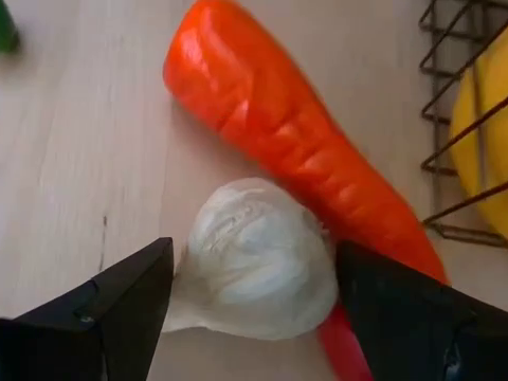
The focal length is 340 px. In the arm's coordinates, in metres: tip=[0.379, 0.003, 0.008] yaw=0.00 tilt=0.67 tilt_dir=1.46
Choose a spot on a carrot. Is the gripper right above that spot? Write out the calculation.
Carrot: pixel (236, 80)
Going straight down, the gripper lands at: (258, 253)
Error right in the picture ≈ -0.009 m
Error up in the picture ≈ 0.050 m
Picture right, in the arm's axes = (cos(yaw), sin(yaw)) = (cos(0.00), sin(0.00)) = (1.000, 0.000)
Picture up, in the arm's axes = (-sin(yaw), cos(yaw)) = (0.000, 1.000)
Move = error right · picture right + error up · picture up = -0.009 · (1.000, 0.000) + 0.050 · (0.000, 1.000) = (-0.009, 0.050) m
Target = tip + move = (0.379, 0.003) + (-0.009, 0.050) = (0.370, 0.053) m
Length of the move = √((-0.009)² + 0.050²) = 0.051 m
Lined up (within 0.02 m)? 0.051 ≥ 0.02, so no
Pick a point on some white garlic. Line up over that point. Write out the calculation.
White garlic: pixel (255, 286)
Going straight down, the gripper lands at: (258, 253)
Error right in the picture ≈ -0.004 m
Error up in the picture ≈ -0.011 m
Picture right, in the arm's axes = (cos(yaw), sin(yaw)) = (cos(0.00), sin(0.00)) = (1.000, 0.000)
Picture up, in the arm's axes = (-sin(yaw), cos(yaw)) = (0.000, 1.000)
Move = error right · picture right + error up · picture up = -0.004 · (1.000, 0.000) + (-0.011) · (0.000, 1.000) = (-0.004, -0.011) m
Target = tip + move = (0.379, 0.003) + (-0.004, -0.011) = (0.375, -0.008) m
Length of the move = √((-0.004)² + (-0.011)²) = 0.012 m
Lined up already (within 0.02 m)? 0.012 < 0.02, so yes
